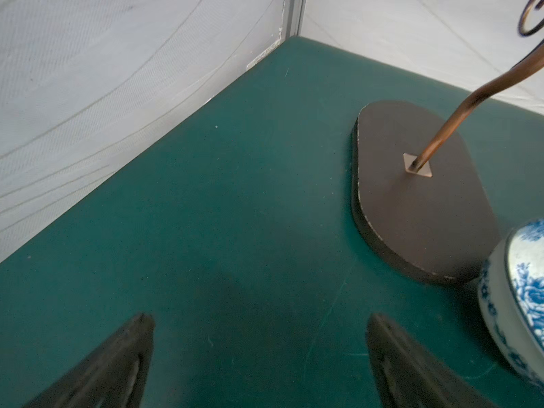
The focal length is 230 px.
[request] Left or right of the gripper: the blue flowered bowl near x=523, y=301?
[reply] Right
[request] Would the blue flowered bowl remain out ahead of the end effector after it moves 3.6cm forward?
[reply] Nope
